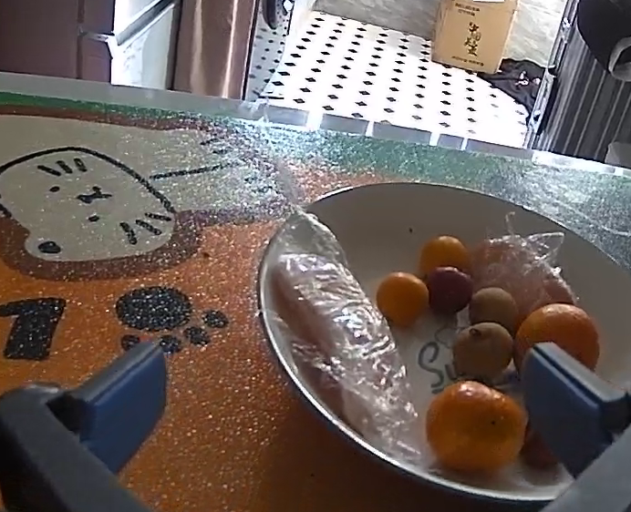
Input: How distant is point 379,14 from point 7,97? (in cm) Roughly is fine. Answer in JSON.
Output: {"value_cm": 264}
Input: camera-to-point 260,32 minus camera-to-point 49,116? (in cm) Roughly is fine. Answer in JSON.
Output: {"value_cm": 139}
Input: Give the depth of point 154,473 relative to the camera. (in cm) Roughly is fine. Answer in JSON.
Output: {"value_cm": 25}
Input: camera-to-point 379,14 minus camera-to-point 191,292? (in cm) Roughly is fine. Answer in JSON.
Output: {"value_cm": 253}
Input: Camera distance of point 450,285? (in cm) Roughly is fine. Answer in JSON.
Output: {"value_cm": 33}
Input: I want to know how far point 7,97 is from the camera. (in cm) Roughly is fine. Answer in JSON.
Output: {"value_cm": 45}
Input: I need the actual distance from point 260,32 to point 450,285, not the on-screen one. (in cm) Roughly is fine. Answer in JSON.
Output: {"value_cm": 165}
